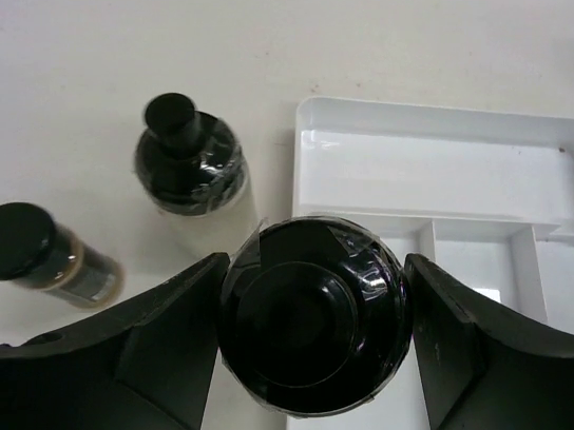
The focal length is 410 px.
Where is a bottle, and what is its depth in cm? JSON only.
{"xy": [191, 163], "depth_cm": 21.2}
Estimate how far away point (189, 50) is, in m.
0.380
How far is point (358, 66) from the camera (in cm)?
39.6
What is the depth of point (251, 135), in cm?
35.5
